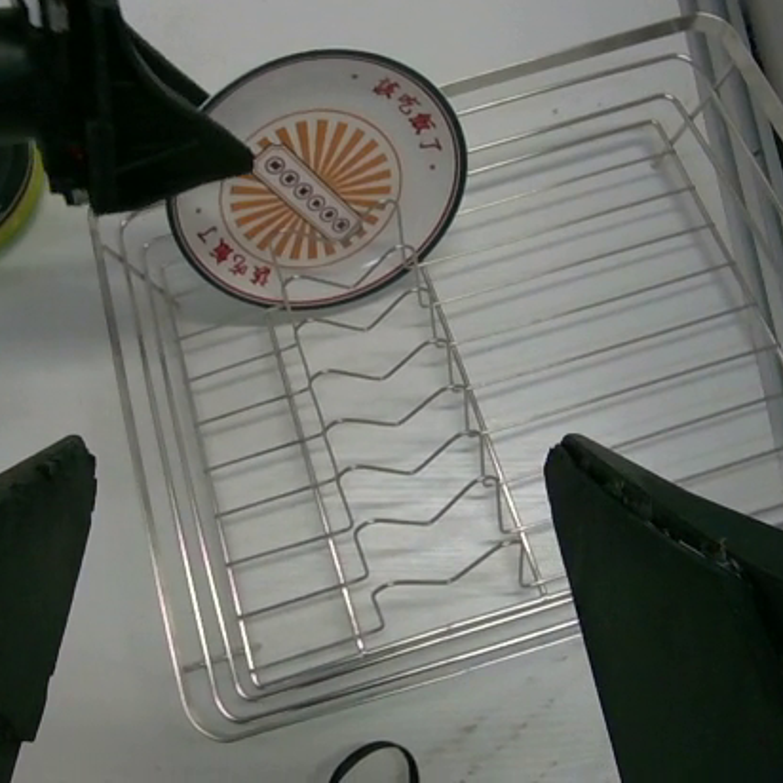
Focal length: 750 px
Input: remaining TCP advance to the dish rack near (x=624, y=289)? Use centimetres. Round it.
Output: 27 cm
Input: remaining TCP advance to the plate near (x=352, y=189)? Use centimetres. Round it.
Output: 27 cm
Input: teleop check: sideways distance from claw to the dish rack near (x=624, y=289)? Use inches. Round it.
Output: Right 8 in
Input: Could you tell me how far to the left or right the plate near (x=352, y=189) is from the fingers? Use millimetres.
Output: Right 20 mm
